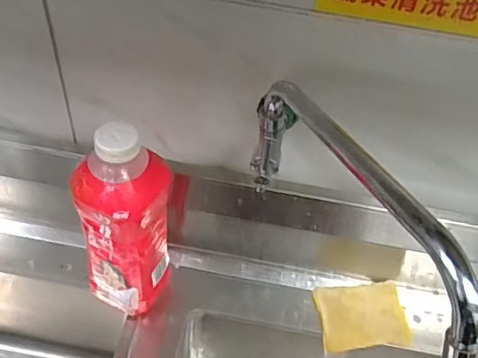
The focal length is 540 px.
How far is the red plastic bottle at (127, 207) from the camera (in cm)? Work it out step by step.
Edges: (121, 121), (118, 309)
Actual size ≈ 19.7 cm
Size in the image = sqrt((121 - 118)^2 + (309 - 121)^2) = 188 px
Depth = focal length * actual size / size in the image = 540 * 19.7 / 188 = 56.6 cm
